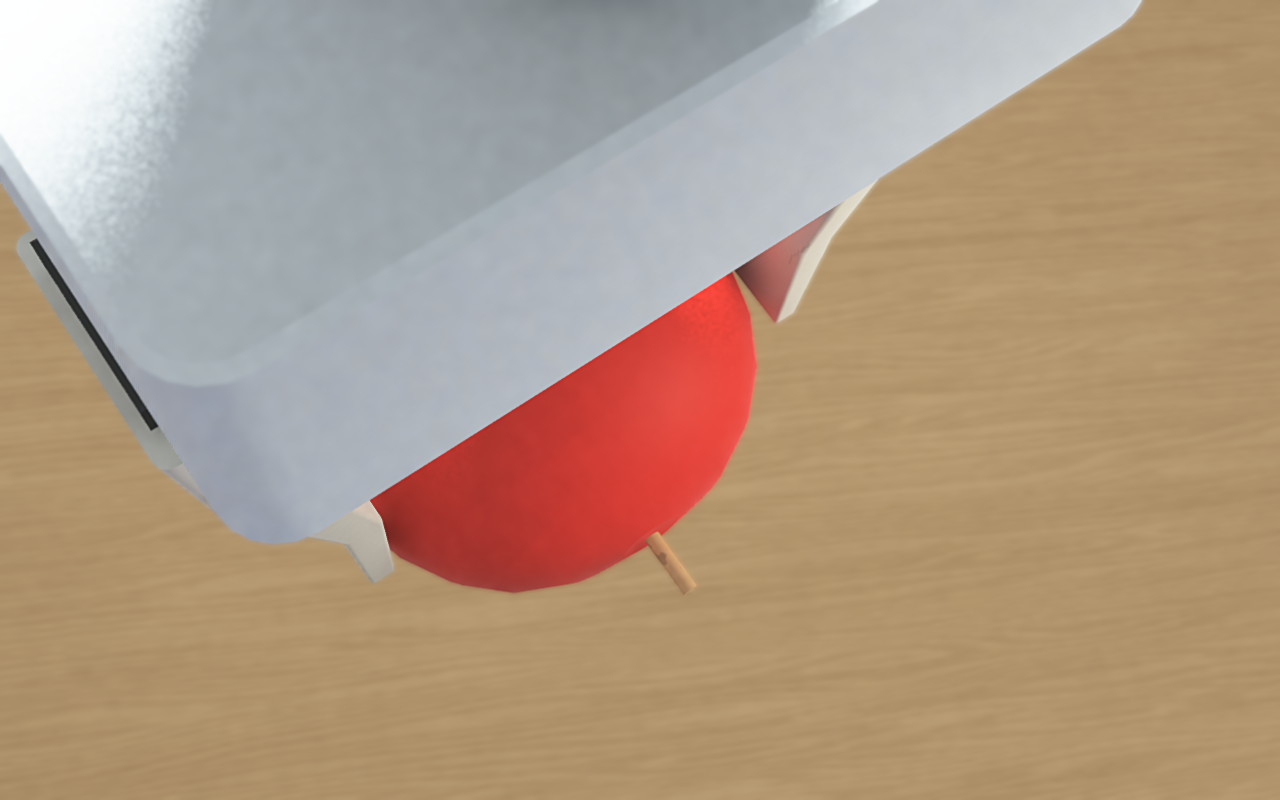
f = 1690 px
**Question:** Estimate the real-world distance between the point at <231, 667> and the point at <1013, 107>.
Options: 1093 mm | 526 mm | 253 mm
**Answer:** 1093 mm

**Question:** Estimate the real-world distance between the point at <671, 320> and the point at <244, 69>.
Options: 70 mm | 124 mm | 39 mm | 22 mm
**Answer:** 124 mm

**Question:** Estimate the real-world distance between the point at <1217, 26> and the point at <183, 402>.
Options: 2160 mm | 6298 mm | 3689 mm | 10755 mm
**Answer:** 2160 mm

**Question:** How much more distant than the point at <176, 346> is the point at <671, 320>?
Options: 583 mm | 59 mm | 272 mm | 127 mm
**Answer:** 127 mm

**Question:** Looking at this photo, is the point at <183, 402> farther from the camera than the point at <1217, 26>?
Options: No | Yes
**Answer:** No

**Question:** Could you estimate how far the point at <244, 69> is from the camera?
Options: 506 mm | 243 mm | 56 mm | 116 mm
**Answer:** 116 mm

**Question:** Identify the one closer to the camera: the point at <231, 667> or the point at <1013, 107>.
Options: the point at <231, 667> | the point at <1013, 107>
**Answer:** the point at <231, 667>

